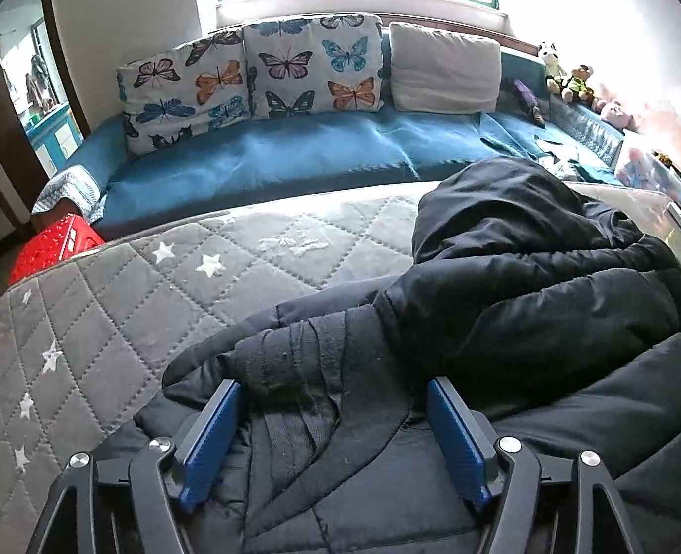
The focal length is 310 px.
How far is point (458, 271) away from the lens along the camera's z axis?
0.115 metres

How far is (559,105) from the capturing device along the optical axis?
4.410 ft

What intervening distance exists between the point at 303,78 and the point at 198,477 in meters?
1.647

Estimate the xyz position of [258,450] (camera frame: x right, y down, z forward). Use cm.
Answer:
(-3.1, 6.5, 9.8)

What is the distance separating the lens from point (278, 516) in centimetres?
7.6

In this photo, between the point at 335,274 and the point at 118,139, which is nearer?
the point at 335,274

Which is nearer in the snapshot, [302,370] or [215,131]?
[302,370]

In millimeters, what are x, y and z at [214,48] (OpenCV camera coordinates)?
(-611, -1152, 1111)

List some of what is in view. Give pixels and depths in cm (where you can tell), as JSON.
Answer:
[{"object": "grey quilted star cover", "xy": [134, 305], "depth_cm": 23.7}, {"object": "black puffer jacket", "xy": [532, 281], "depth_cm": 11.5}, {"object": "red crate", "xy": [55, 251]}, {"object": "ribbed sleeve cuff", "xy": [294, 360], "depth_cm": 11.8}, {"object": "blue sofa", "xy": [284, 156], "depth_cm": 113.7}]

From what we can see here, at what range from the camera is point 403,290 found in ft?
0.400

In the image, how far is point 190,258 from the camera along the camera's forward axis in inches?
10.62

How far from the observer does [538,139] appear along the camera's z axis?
48.44 inches

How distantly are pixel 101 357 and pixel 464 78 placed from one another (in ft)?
6.120

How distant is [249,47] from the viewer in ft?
3.826

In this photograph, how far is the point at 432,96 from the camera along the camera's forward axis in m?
1.396

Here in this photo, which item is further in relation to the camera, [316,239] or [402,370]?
[316,239]

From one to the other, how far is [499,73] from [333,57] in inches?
38.02

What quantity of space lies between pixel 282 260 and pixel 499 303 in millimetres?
190
